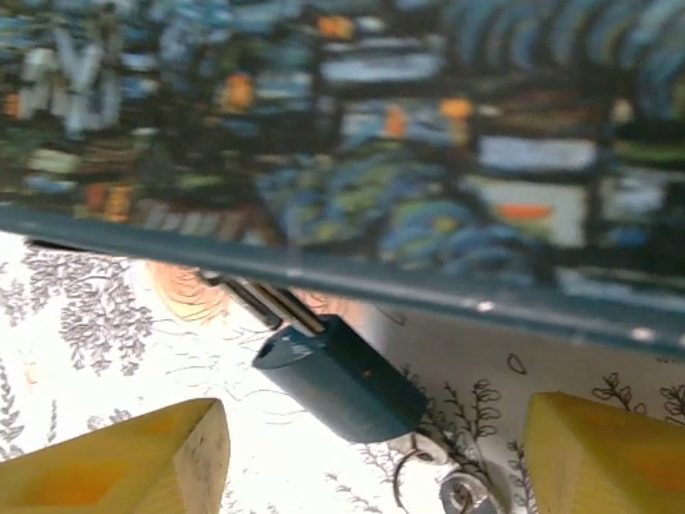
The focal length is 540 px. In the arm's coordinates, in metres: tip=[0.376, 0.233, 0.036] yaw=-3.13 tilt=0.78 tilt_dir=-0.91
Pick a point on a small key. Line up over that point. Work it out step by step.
Small key: pixel (467, 510)
Spot straight below the gripper: (403, 410)
Offset right in the image ≈ 0.007 m
Offset up in the image ≈ -0.021 m
Image right, in the arm's axes = (cos(yaw), sin(yaw)) = (cos(-3.13), sin(-3.13)) = (-1.000, -0.012)
Image up, in the arm's axes = (-sin(yaw), cos(yaw)) = (0.012, -1.000)
Move = offset right · image right + offset up · image up = 0.007 · (-1.000, -0.012) + (-0.021) · (0.012, -1.000) = (-0.007, 0.021) m
Target = tip + move = (0.376, 0.233) + (-0.007, 0.021) = (0.369, 0.254) m
Distance to move = √((-0.007)² + 0.021²) = 0.022 m
Lined up already (within 0.02 m)? 0.022 ≥ 0.02, so no
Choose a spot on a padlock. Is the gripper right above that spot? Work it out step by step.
Padlock: pixel (339, 376)
Spot straight below the gripper: (403, 410)
Offset right in the image ≈ -0.008 m
Offset up in the image ≈ 0.007 m
Image right, in the arm's axes = (cos(yaw), sin(yaw)) = (cos(-3.13), sin(-3.13)) = (-1.000, -0.012)
Image up, in the arm's axes = (-sin(yaw), cos(yaw)) = (0.012, -1.000)
Move = offset right · image right + offset up · image up = -0.008 · (-1.000, -0.012) + 0.007 · (0.012, -1.000) = (0.008, -0.007) m
Target = tip + move = (0.376, 0.233) + (0.008, -0.007) = (0.384, 0.226) m
Distance to move = √(0.008² + (-0.007)²) = 0.011 m
Lined up (within 0.02 m)? 0.011 < 0.02, so yes
